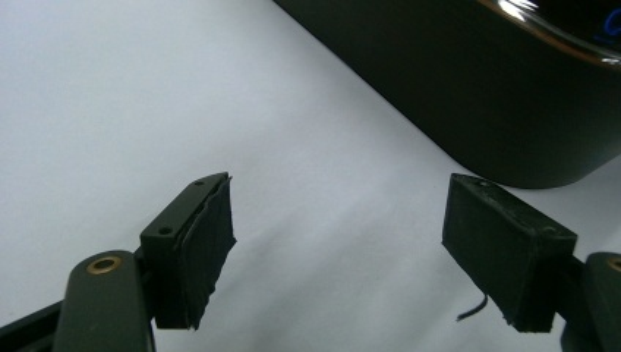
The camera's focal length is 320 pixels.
**Question:** Determine whether the spot at pixel x=41, y=289 is located at a distance greater than 2 inches from the camera.
**Answer:** Yes

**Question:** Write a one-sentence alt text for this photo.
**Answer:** Two black gripper fingers reach over a white surface, with a rounded black object with a glossy top at the upper right.

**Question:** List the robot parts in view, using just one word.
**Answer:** Gripper

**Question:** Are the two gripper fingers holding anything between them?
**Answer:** No, the space between the fingers is empty.

